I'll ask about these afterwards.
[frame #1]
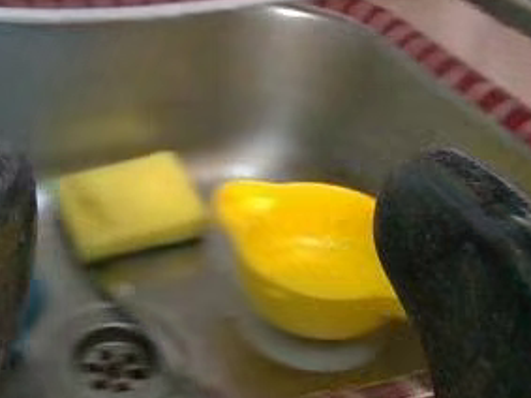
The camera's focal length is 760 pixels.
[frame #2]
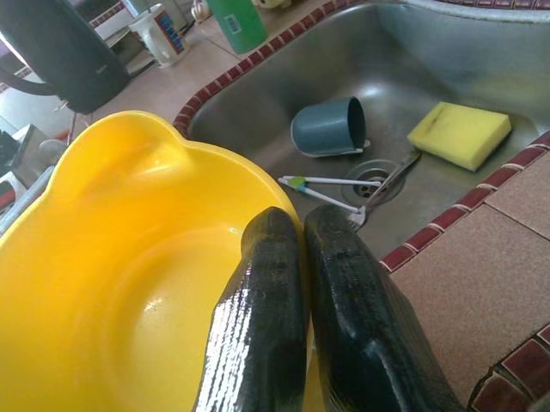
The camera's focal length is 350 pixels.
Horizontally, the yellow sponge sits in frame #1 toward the left.
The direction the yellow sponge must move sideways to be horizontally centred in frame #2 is left.
